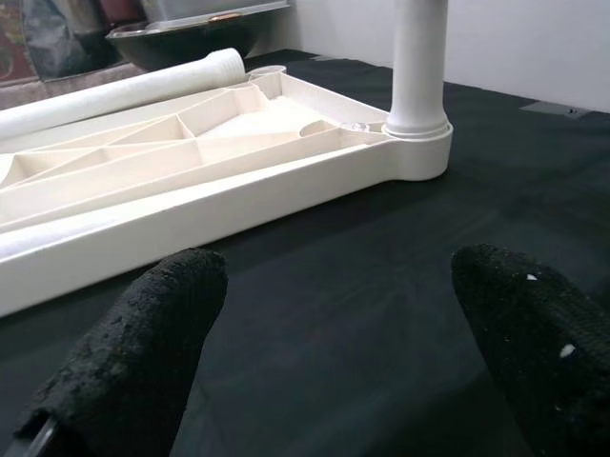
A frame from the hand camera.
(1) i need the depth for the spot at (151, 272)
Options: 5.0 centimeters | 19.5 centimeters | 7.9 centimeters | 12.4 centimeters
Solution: 7.9 centimeters
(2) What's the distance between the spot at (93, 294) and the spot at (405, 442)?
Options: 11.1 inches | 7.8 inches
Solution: 7.8 inches
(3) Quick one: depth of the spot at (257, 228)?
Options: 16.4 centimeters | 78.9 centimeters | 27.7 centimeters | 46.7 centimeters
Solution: 27.7 centimeters
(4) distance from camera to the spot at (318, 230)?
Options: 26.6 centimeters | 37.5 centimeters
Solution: 26.6 centimeters
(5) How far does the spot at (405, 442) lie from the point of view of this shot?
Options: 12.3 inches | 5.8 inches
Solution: 5.8 inches
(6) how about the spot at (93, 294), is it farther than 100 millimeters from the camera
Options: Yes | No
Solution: Yes
